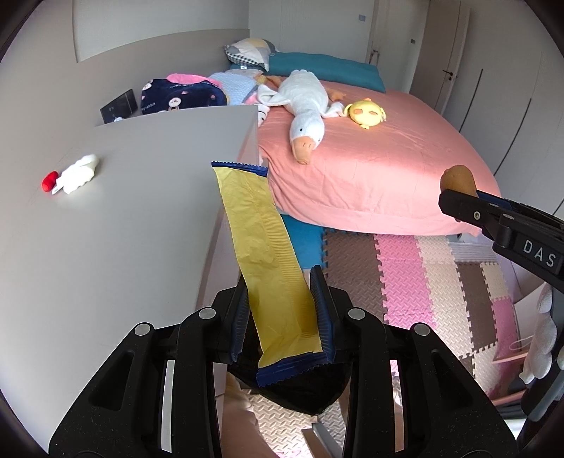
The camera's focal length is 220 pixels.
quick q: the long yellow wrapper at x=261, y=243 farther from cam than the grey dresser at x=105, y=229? no
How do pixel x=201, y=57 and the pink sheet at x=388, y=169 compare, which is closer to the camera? the pink sheet at x=388, y=169
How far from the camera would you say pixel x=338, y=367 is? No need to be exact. 606 millimetres
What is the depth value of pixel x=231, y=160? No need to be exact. 274 millimetres
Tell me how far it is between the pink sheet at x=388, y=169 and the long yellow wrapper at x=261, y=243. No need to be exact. 881 millimetres
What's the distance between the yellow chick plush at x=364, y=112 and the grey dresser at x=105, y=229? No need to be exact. 1146 millimetres
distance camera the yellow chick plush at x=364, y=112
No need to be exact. 958 millimetres
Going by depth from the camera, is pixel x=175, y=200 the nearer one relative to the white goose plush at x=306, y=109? yes
